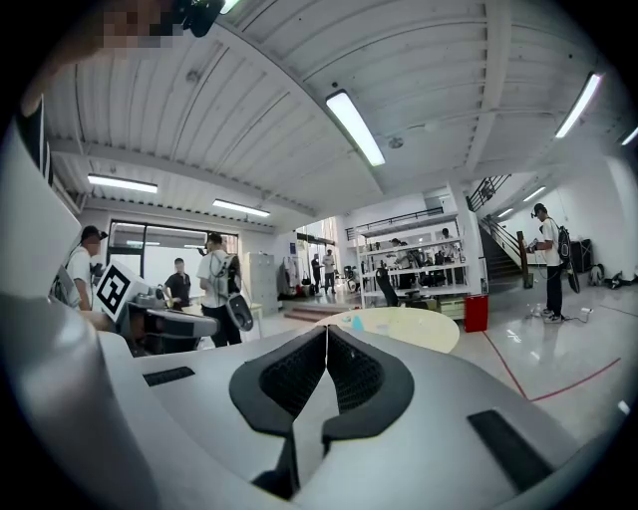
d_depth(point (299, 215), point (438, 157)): 7.9 ft.
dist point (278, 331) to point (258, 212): 8.5 ft.
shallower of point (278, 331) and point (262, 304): Point (278, 331).
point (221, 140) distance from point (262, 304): 12.8 ft.
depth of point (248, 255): 12.7 ft.
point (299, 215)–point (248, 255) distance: 6.2 ft.
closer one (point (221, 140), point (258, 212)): Point (221, 140).
